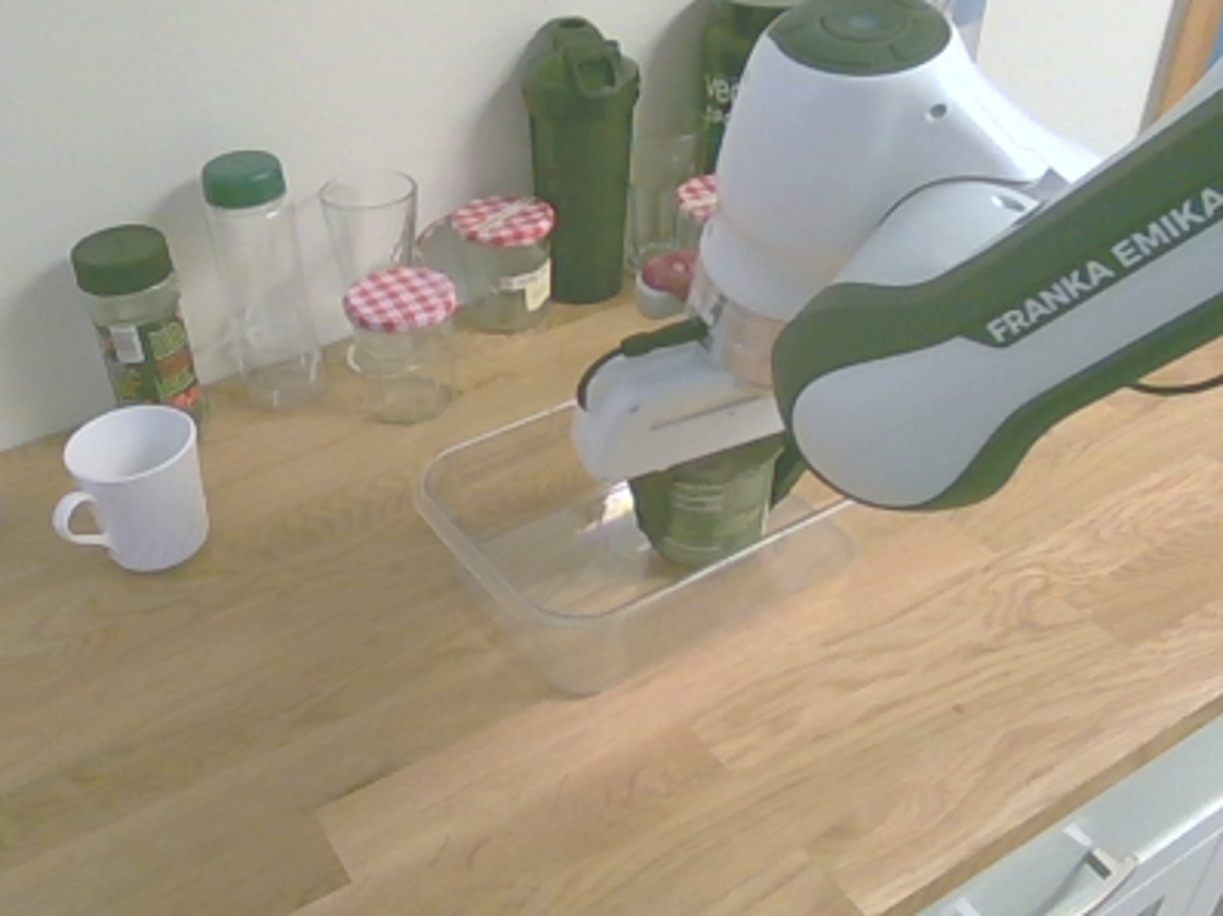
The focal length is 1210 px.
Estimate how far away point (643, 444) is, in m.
0.63
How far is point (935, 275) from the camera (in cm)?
42.2
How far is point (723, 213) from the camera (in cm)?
54.1
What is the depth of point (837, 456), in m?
0.46
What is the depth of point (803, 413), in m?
0.46
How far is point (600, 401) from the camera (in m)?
0.61
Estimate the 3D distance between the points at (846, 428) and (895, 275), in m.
0.06
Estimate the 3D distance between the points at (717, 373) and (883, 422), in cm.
17.7
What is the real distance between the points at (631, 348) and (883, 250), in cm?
15.0
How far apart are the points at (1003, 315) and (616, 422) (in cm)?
24.1
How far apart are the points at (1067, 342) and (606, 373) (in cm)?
24.6
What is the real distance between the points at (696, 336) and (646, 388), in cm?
3.5
